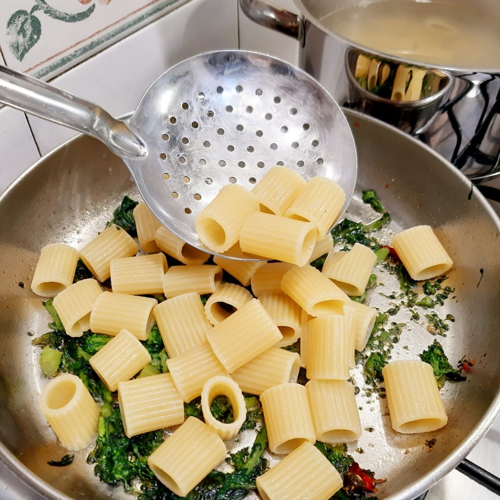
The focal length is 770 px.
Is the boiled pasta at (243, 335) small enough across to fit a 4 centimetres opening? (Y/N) Y
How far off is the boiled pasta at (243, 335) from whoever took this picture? 37.2 centimetres
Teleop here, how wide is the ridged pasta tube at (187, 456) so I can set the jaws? 2.4 centimetres
